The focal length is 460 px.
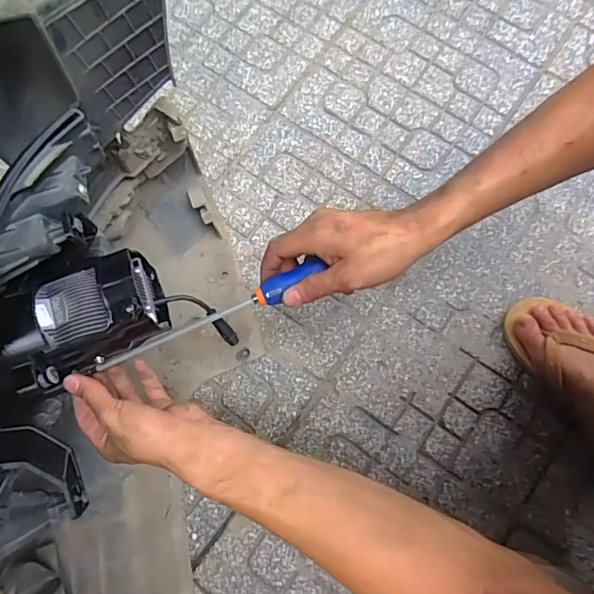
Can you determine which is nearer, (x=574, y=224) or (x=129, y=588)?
(x=129, y=588)

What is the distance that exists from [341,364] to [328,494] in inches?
11.67

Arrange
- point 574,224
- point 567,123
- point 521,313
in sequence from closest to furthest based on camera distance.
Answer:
1. point 567,123
2. point 521,313
3. point 574,224

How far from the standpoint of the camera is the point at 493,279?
0.669 metres

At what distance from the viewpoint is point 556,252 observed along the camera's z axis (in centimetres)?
68.2

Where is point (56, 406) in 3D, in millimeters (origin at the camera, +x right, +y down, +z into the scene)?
(-249, 113, 457)

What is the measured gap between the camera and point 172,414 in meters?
0.397

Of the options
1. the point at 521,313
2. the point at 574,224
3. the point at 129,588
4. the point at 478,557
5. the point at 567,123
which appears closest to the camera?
the point at 478,557

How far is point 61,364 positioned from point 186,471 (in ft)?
0.489

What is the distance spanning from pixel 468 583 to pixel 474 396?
1.174ft

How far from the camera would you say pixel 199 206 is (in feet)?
1.980

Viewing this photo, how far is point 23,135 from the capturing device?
0.373 metres

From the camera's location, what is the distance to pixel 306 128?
727mm

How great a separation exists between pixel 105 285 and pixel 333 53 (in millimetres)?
571

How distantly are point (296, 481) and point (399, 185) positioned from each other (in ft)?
1.614

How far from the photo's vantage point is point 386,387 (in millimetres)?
627

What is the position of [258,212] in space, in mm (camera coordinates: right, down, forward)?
(-58, -124, 690)

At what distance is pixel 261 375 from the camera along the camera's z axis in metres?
0.625

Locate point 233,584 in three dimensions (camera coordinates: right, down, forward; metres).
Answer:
(-0.080, 0.364, 0.555)

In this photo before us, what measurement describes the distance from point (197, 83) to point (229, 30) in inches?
4.38

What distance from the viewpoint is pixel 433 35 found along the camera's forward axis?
772 mm

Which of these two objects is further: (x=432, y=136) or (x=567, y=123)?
(x=432, y=136)

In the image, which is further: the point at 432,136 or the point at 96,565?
the point at 432,136
